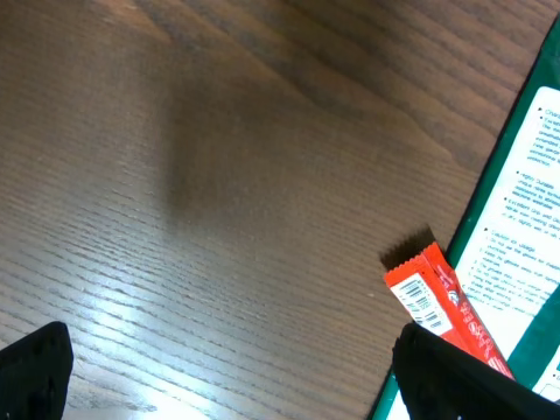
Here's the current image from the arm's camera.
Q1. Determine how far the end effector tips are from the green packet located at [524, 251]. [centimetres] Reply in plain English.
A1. The green packet located at [524, 251] is located 18.4 centimetres from the end effector's fingertips.

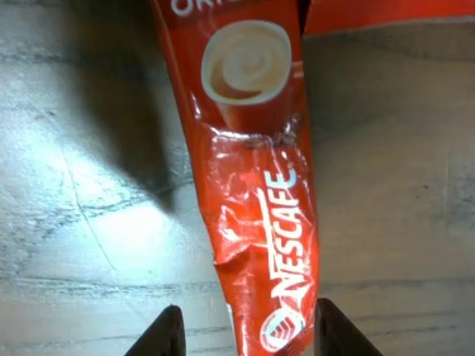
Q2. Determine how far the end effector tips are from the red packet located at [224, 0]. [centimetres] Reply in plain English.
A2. The red packet located at [224, 0] is located 7.1 centimetres from the end effector's fingertips.

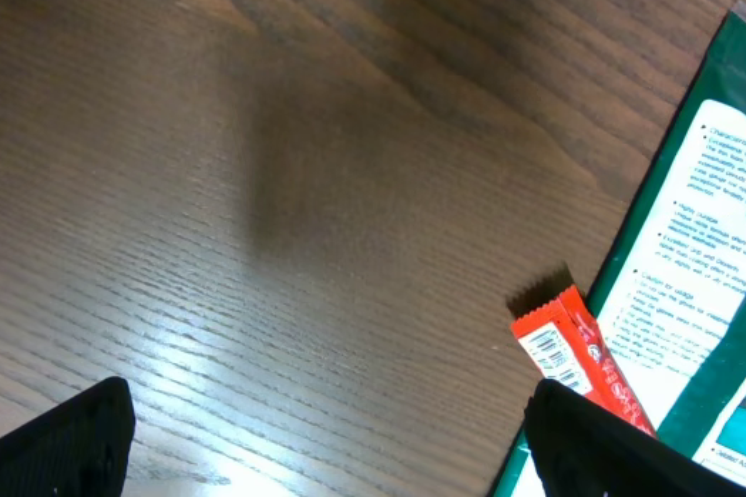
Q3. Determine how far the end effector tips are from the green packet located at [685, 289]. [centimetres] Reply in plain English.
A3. The green packet located at [685, 289] is located 18.5 centimetres from the end effector's fingertips.

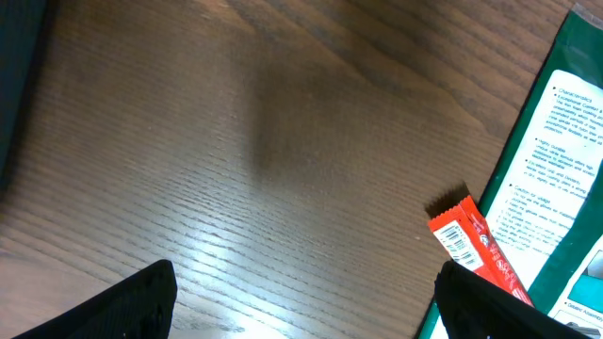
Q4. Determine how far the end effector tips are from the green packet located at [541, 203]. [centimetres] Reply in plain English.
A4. The green packet located at [541, 203] is located 18.3 centimetres from the end effector's fingertips.

